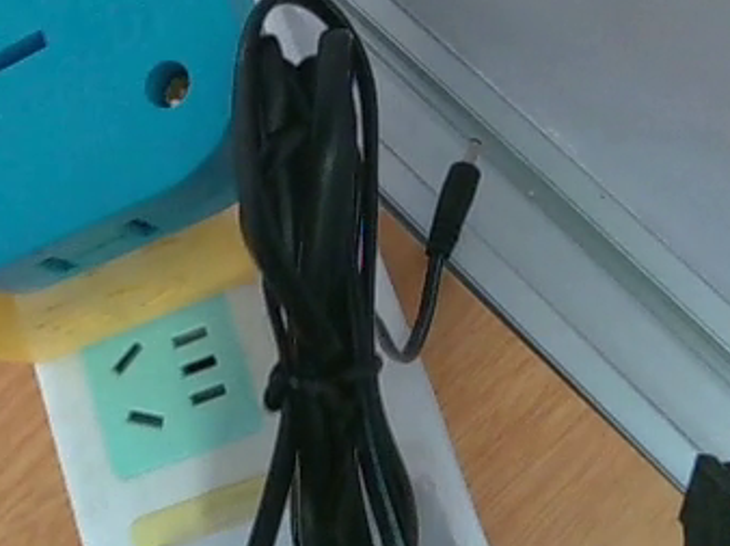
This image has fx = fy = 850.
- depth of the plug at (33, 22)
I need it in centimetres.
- It's 10.4 cm away.
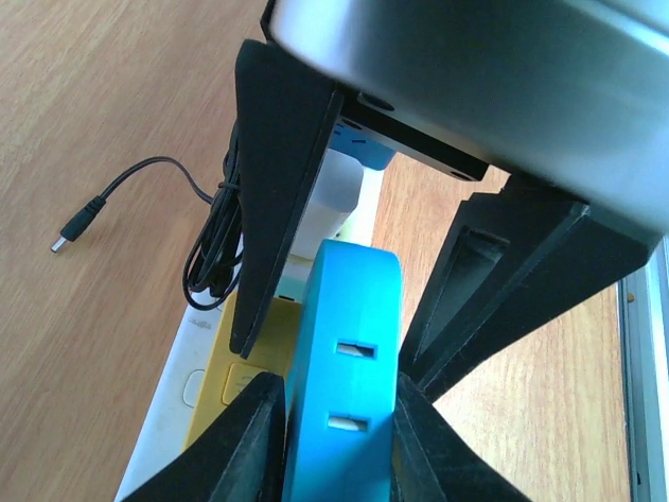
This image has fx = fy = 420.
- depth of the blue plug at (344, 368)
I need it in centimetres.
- It's 7.5 cm away.
